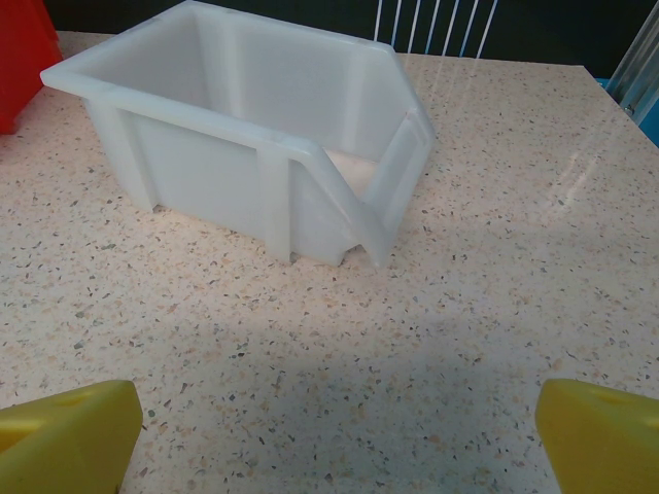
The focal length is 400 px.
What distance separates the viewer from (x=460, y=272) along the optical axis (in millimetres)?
229

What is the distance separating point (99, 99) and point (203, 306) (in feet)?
0.359

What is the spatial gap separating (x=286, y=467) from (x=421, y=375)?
7.2cm

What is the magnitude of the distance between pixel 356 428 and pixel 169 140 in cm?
15.7

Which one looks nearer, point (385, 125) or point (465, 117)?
point (385, 125)

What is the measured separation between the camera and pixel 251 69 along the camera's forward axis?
0.271 m

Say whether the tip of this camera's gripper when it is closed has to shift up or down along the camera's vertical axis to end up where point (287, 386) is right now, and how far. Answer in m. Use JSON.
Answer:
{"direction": "down", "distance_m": 0.025}

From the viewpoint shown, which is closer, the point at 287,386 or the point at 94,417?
the point at 94,417

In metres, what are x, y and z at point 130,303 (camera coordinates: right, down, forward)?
(-0.101, 0.026, 0.201)

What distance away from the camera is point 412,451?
0.164 metres

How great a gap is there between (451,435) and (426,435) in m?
0.011

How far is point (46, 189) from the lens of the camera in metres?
0.250

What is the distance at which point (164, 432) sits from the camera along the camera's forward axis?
0.532 ft

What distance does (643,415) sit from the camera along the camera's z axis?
7.1 cm

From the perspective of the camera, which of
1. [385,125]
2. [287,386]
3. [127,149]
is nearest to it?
[287,386]

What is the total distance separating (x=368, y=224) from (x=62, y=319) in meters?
0.154

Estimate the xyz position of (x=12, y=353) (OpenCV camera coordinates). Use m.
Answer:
(-0.143, 0.046, 0.180)

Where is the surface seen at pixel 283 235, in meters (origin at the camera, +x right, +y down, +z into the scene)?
(-0.025, -0.008, 0.212)

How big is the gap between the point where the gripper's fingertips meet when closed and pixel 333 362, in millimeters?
96

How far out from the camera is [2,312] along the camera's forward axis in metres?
0.193

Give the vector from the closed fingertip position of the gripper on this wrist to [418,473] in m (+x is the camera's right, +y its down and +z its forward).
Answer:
(0.033, 0.054, 0.065)

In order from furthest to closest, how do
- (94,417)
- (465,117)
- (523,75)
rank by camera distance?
(523,75)
(465,117)
(94,417)

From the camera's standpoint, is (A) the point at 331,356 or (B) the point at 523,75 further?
(B) the point at 523,75

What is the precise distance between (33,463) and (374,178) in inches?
7.03

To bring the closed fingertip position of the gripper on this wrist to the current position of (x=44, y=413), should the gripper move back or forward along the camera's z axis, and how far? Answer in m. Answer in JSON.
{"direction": "back", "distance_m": 0.020}

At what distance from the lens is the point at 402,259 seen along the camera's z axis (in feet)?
0.760

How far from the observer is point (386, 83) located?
0.804 ft
